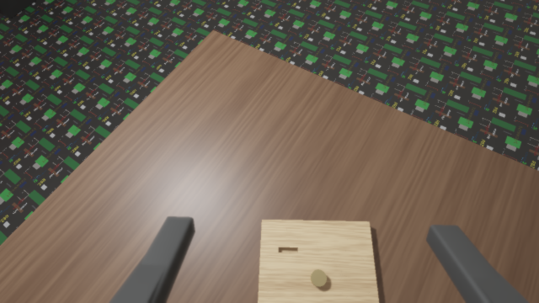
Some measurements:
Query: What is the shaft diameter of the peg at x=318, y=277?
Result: around 15 millimeters
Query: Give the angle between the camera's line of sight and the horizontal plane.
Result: around 63°
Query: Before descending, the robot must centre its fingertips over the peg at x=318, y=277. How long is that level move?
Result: around 19 millimeters
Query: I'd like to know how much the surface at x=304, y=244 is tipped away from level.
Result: around 0°
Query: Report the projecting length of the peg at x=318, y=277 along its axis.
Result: around 9 millimeters
